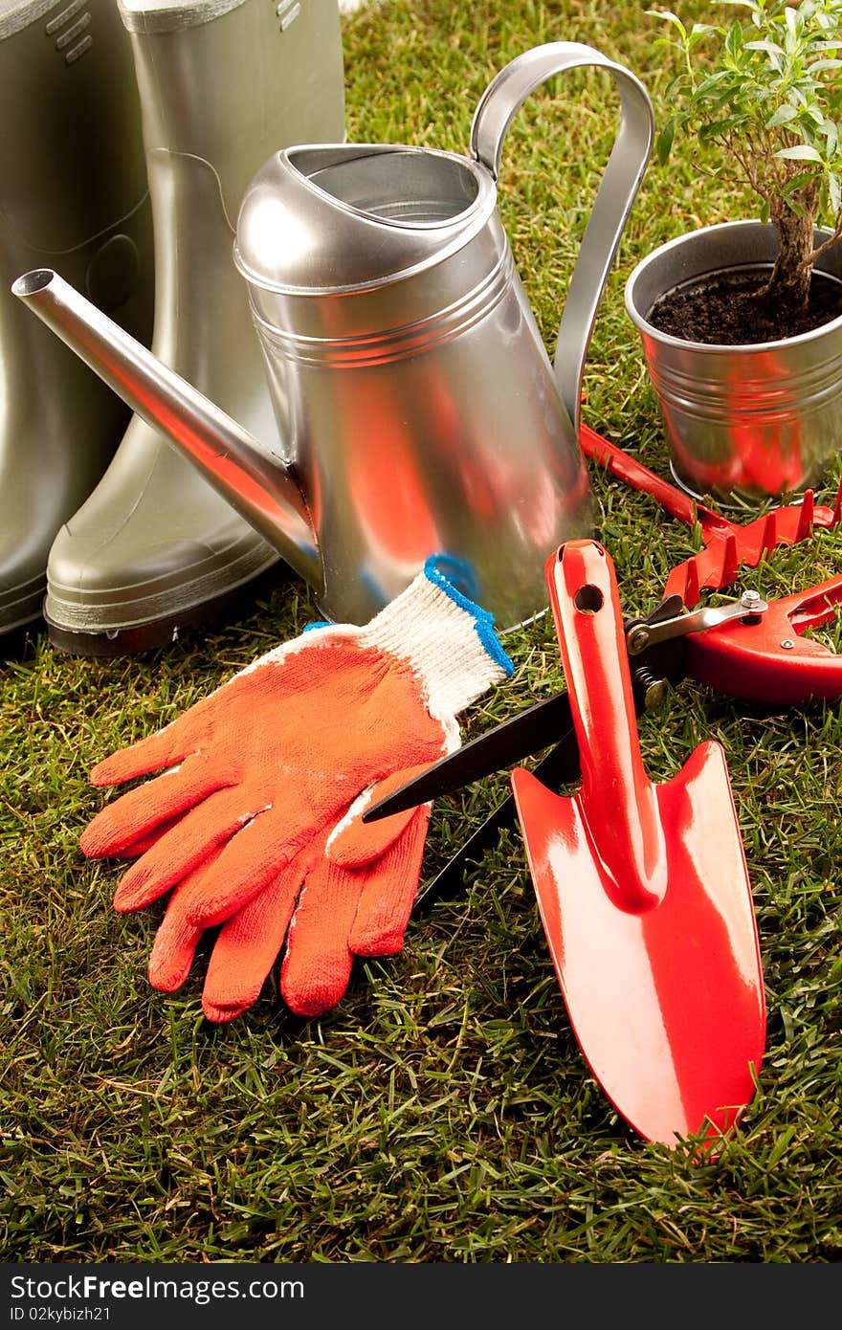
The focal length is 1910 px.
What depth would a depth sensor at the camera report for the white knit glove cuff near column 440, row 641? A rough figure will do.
917 mm
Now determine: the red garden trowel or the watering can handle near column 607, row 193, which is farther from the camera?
The watering can handle
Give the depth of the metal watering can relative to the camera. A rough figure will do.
858 mm
